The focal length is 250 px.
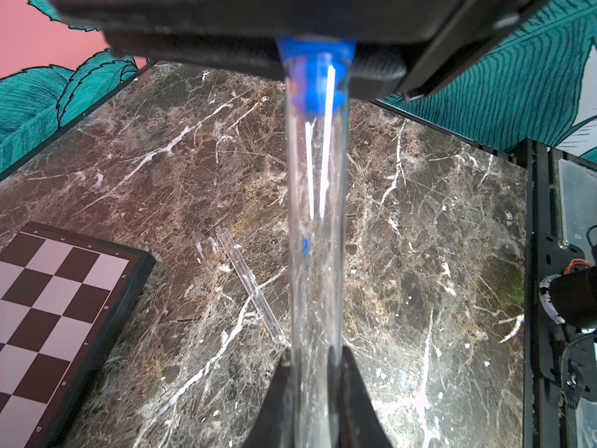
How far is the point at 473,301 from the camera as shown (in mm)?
331

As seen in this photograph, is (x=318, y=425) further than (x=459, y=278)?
No

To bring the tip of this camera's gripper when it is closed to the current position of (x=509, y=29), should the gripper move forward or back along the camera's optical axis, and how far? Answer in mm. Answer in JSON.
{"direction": "back", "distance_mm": 39}

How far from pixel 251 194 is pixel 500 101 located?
49.5cm

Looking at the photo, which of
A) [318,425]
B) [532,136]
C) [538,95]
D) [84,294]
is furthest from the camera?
[532,136]

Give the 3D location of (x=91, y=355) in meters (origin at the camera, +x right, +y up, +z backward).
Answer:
(-0.200, -0.120, -0.257)

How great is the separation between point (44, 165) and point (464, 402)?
2.027 feet

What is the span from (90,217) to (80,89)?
242mm

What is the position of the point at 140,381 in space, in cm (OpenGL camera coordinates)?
(-16.3, -15.2, -27.2)

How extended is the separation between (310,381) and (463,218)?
412mm

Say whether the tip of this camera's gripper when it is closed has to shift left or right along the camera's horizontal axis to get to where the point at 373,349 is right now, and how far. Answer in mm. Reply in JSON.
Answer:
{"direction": "right", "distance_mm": 85}

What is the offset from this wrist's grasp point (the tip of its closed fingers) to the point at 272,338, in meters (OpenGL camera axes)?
(-0.034, -0.076, -0.201)

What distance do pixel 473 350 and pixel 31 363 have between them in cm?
46.9

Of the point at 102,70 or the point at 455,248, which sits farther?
the point at 102,70

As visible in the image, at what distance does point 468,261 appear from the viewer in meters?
0.356

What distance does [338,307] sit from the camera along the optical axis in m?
0.073

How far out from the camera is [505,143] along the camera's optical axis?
0.509 m

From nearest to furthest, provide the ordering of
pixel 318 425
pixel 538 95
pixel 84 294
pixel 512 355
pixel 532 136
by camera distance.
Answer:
pixel 318 425 < pixel 84 294 < pixel 512 355 < pixel 538 95 < pixel 532 136

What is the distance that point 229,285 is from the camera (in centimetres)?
32.0

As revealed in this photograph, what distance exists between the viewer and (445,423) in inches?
10.65

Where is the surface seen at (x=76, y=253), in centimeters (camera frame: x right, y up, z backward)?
(-24.8, -3.1, -29.5)

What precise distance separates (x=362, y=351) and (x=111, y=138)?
0.466m

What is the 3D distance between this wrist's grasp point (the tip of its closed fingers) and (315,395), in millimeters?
26

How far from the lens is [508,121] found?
475 millimetres

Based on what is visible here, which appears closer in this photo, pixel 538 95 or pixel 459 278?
pixel 459 278

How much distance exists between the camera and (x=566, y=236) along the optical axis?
0.387 metres

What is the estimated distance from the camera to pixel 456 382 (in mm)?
289
